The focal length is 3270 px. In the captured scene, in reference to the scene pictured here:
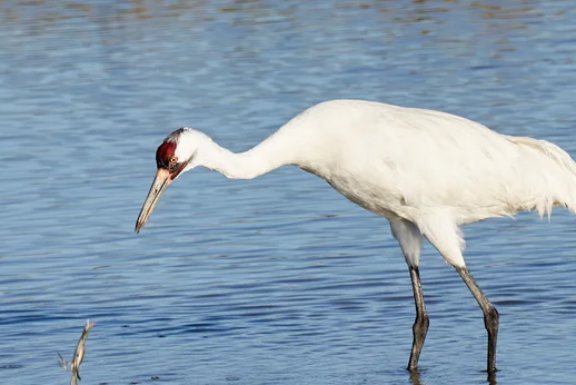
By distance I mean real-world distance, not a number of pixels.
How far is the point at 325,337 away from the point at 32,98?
61.5ft

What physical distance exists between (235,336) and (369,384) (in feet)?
6.99

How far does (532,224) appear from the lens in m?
24.4

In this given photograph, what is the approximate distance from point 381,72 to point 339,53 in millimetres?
3423

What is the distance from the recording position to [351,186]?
17750 millimetres

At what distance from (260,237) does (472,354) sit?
5.66 m

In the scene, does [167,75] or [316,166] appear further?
[167,75]

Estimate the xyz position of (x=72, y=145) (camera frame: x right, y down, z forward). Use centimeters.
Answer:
(-207, -46, 3152)

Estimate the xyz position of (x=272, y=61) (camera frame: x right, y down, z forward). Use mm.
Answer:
(-188, -1637, 40973)

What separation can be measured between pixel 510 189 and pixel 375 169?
1.28 m

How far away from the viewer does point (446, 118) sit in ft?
61.2

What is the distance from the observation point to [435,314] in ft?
66.3

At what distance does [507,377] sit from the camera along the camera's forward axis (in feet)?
57.9

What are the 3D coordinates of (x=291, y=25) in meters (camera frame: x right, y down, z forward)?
(0.06, -2.43, 47.57)

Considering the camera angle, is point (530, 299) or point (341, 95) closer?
point (530, 299)

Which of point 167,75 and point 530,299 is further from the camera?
point 167,75

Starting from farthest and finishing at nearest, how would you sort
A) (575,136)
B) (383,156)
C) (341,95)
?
(341,95), (575,136), (383,156)

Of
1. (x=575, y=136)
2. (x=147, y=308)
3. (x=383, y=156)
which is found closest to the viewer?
(x=383, y=156)

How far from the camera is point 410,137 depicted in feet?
59.0

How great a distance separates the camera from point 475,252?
22983 millimetres

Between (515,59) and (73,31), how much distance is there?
11.9 m

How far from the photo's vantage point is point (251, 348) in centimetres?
1912

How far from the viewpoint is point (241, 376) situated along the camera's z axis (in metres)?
18.0
